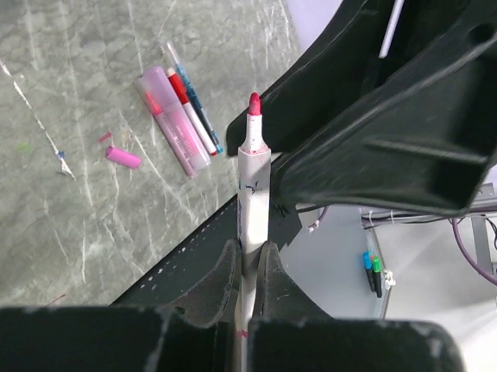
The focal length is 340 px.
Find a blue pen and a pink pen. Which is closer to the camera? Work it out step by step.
Blue pen: at (170, 53), depth ≈ 39.3 cm
Pink pen: at (154, 81), depth ≈ 35.0 cm
Comparison: 35.0 < 39.3
Answer: pink pen
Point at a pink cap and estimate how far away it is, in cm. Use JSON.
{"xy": [118, 155], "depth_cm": 31.2}
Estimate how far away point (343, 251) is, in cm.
74.7
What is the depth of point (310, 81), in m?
0.150
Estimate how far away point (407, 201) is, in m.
0.133
